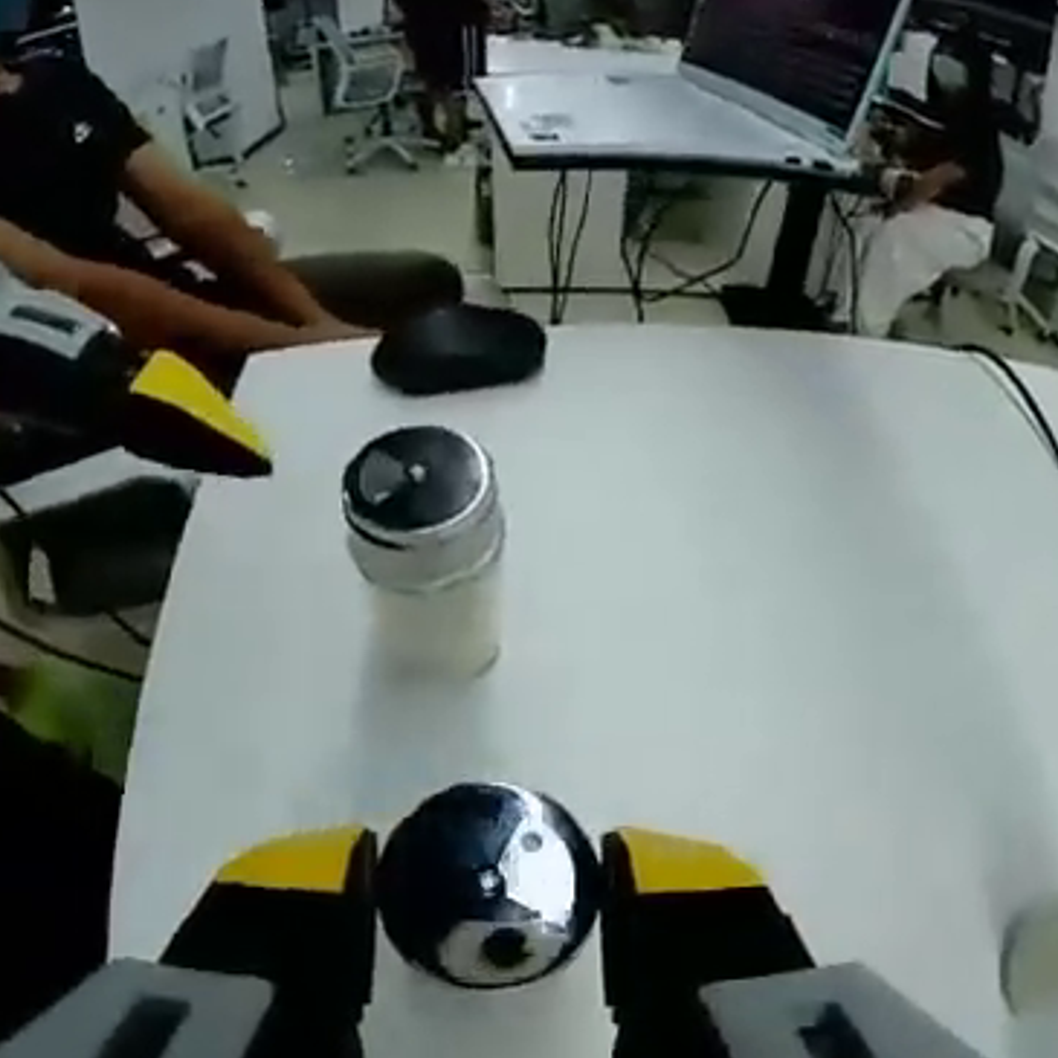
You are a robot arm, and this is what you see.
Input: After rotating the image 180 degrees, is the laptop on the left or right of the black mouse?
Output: left
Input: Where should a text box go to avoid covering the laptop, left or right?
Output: left
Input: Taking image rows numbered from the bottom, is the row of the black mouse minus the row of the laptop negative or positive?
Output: negative
